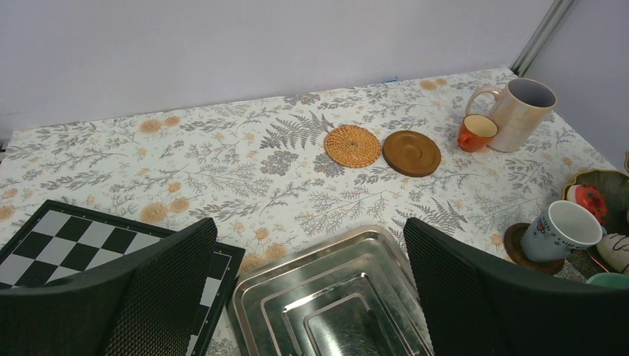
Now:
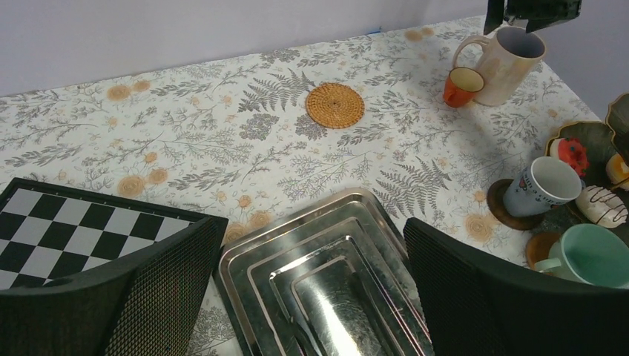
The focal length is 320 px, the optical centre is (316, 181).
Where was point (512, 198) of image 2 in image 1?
[529, 241]
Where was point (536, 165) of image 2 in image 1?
[553, 207]
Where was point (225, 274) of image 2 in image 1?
[239, 305]
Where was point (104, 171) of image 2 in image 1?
[129, 198]
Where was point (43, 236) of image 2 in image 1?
[66, 256]
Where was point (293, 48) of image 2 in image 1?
[314, 92]
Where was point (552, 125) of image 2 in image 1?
[567, 172]
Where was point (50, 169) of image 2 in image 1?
[80, 193]
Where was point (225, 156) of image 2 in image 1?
[245, 189]
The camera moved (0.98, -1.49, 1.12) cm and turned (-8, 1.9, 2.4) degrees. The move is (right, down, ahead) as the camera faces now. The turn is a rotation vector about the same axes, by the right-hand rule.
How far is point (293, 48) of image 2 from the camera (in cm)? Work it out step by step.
Match in image 1: (314, 92)
Lens distortion: small
Without the rotation = (314, 92) rotated by (8, -1.9, -2.4) degrees = (298, 42)
Shift in y = 42 − 48 = -6 px, too small to triangulate
Estimated depth ≈ 65.8 cm
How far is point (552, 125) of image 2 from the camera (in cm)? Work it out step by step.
Match in image 1: (567, 172)
Lens distortion: small
Without the rotation = (567, 172) rotated by (8, -1.9, -2.4) degrees = (553, 117)
Shift in y = 117 − 125 = -8 px, too small to triangulate
Estimated depth ≈ 60.3 cm
